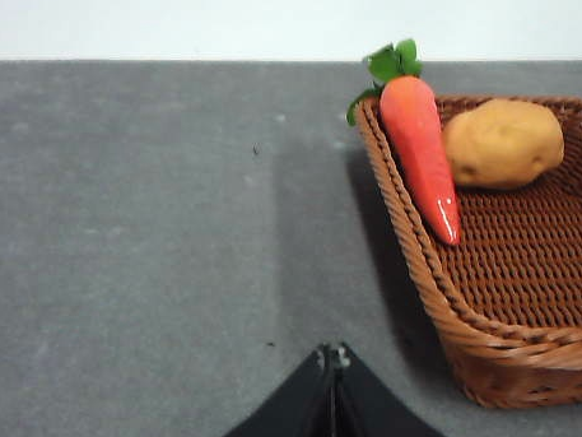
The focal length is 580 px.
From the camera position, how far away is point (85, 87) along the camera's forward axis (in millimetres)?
641

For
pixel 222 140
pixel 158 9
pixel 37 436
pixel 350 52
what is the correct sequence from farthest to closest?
1. pixel 350 52
2. pixel 158 9
3. pixel 222 140
4. pixel 37 436

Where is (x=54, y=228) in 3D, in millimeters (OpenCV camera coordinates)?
(-155, 7, 395)

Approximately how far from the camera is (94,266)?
359 mm

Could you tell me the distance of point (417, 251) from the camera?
0.264 meters

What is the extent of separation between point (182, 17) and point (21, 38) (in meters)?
0.187

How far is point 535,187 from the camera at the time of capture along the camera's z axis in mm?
432

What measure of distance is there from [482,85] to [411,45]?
0.269 metres

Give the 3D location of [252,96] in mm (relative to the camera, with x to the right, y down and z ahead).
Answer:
(-40, -131, 630)

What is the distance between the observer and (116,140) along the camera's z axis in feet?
1.703

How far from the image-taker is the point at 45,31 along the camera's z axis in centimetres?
70.7

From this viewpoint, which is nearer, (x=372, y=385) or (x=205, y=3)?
(x=372, y=385)

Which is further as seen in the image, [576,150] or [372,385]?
[576,150]

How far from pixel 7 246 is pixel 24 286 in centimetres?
4.8

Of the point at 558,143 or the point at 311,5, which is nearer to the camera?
the point at 558,143

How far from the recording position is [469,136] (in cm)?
40.1

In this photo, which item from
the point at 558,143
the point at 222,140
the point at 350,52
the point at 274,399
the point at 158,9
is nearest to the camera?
the point at 274,399

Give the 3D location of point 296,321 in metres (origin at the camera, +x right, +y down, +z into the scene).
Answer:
(0.003, 0.057, 0.318)

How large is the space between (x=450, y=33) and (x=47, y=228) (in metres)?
0.562

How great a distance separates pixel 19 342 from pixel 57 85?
411 mm

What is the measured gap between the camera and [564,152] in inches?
17.57

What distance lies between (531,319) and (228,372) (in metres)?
0.164

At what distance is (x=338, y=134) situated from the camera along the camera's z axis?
54.7 cm
